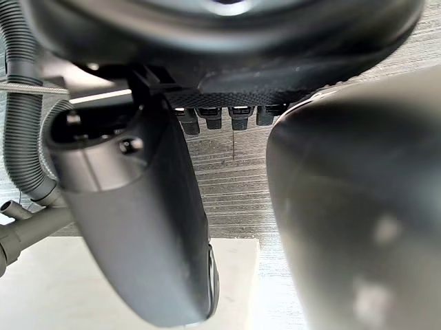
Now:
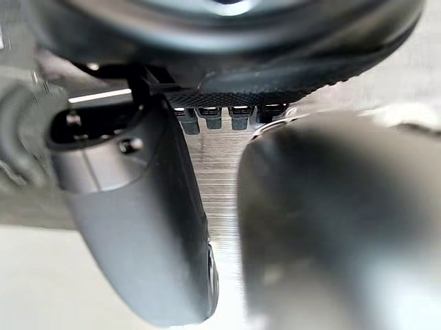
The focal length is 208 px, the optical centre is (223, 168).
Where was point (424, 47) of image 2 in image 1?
out of view
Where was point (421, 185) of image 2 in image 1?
out of view
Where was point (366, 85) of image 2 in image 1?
[418, 49]
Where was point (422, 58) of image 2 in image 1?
out of view
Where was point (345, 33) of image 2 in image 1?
on the gripper
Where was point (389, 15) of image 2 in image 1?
on the gripper
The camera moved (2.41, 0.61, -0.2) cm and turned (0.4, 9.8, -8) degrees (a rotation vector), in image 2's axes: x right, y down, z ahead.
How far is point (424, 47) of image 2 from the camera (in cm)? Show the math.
Same point in image 1: out of view, so can't triangulate
Estimated depth ~ 51.5 cm
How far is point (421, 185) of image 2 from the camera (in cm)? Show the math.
Same point in image 1: out of view, so can't triangulate
Estimated depth ~ 8.1 cm
